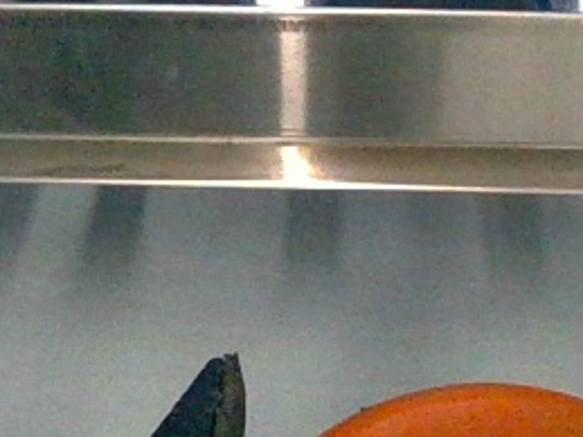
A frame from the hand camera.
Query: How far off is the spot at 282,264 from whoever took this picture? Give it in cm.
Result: Around 75.4 cm.
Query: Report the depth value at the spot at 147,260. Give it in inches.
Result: Around 29.9 in.
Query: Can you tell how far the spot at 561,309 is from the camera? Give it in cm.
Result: Around 72.8 cm.
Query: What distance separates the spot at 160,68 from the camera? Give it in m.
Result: Around 0.364 m.
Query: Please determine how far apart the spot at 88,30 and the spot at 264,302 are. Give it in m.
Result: Around 0.408 m.
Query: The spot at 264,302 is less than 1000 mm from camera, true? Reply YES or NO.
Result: YES.
